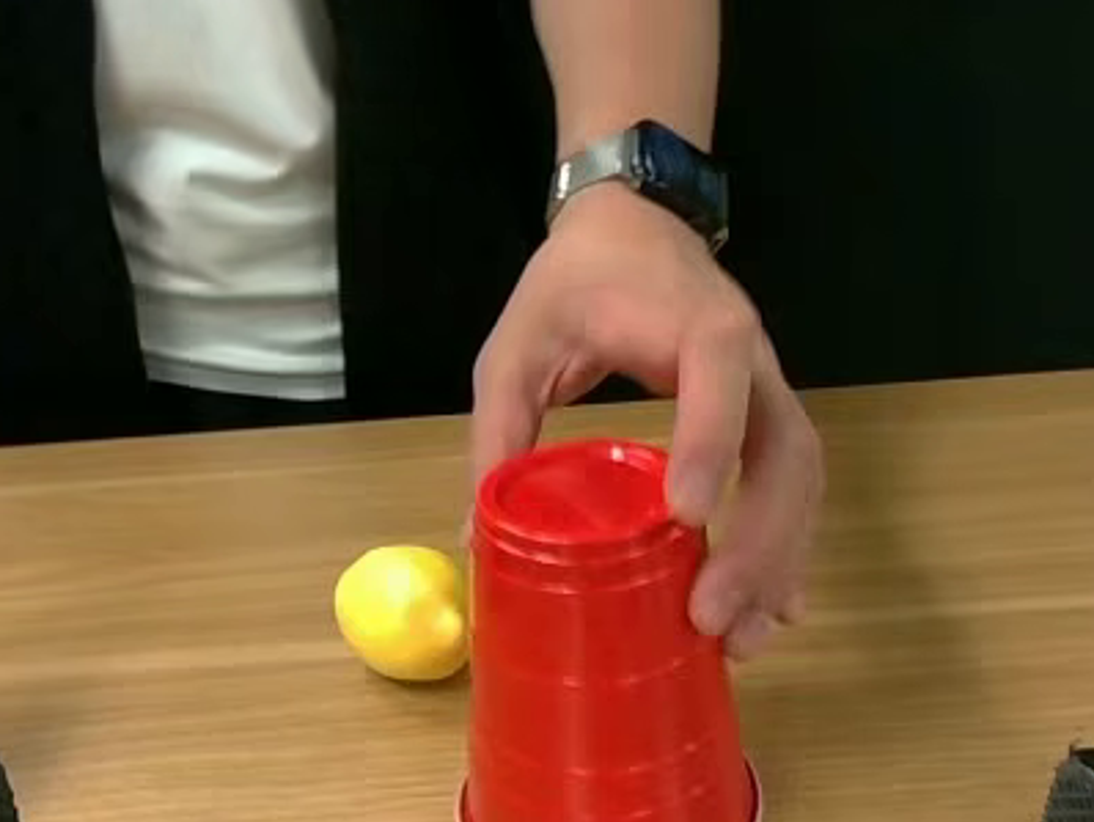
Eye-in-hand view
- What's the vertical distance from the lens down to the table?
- 25 cm
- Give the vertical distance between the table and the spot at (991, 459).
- 0 cm
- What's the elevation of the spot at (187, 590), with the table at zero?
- 0 cm
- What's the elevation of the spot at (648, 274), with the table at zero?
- 16 cm
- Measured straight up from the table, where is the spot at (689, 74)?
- 20 cm
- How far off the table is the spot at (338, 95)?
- 19 cm
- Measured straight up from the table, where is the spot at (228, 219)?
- 12 cm
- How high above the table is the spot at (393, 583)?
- 4 cm
